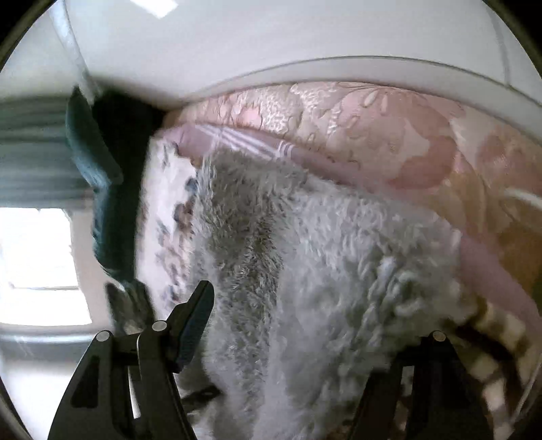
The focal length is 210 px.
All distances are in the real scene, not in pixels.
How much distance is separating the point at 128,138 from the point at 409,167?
0.742 metres

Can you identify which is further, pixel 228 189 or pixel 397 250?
pixel 228 189

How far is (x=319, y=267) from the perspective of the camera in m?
0.099

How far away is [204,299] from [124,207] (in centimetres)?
68.6

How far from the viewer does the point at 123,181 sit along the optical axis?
1.839 ft

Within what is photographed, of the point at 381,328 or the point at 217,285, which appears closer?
the point at 381,328

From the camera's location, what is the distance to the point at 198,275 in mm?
150

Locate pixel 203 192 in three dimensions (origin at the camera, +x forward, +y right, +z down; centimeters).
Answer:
(15.2, -5.1, -2.8)

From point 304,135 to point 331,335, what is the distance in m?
0.173

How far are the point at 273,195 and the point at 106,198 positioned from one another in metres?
0.702

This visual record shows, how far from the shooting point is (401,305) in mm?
67

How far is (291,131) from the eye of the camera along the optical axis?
0.644 ft

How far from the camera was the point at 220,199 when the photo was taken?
0.145m

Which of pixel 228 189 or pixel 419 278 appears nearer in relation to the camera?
pixel 419 278

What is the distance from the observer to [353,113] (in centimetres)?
15.1

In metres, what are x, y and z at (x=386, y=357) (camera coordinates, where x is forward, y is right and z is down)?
(0.063, 0.047, 0.052)

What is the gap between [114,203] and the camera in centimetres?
56.3

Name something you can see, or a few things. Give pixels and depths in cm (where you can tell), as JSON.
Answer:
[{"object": "bright window", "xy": [37, 264]}, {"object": "brown-and-cream striped fabric", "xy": [495, 338]}, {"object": "pink patterned quilt", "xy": [390, 135], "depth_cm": 12.9}]
